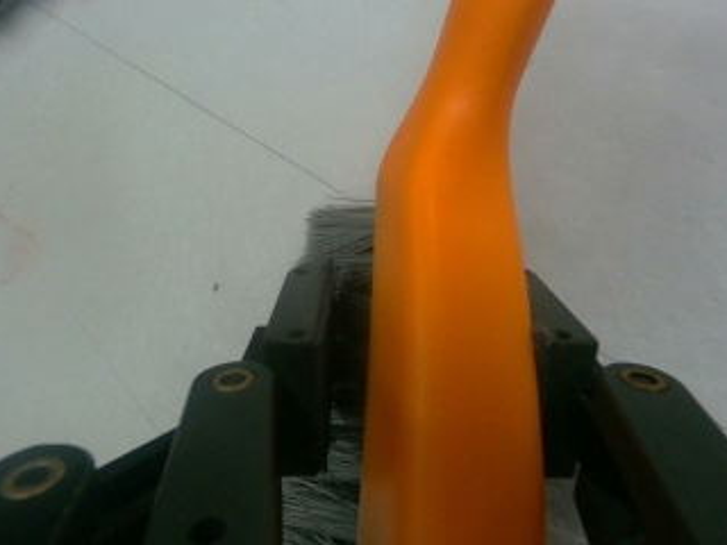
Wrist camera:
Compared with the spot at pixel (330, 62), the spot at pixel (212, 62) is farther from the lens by 0.027 meters.
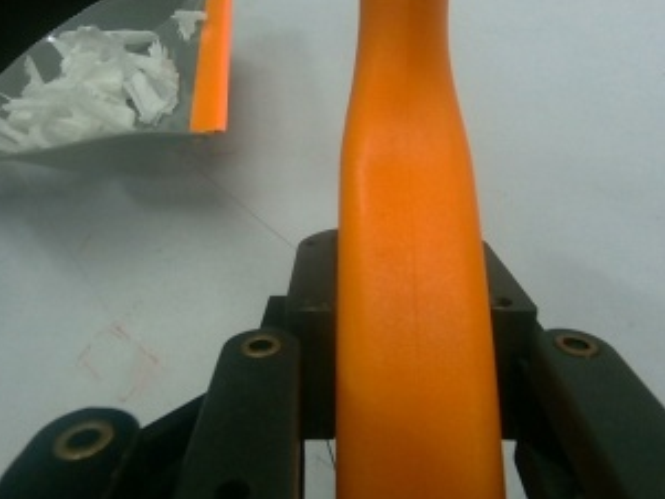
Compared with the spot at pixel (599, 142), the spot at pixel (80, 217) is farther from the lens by 0.079 meters.
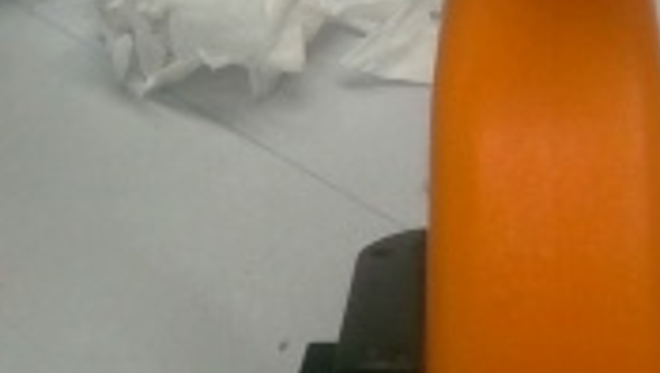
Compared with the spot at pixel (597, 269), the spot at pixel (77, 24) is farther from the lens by 0.290 meters.
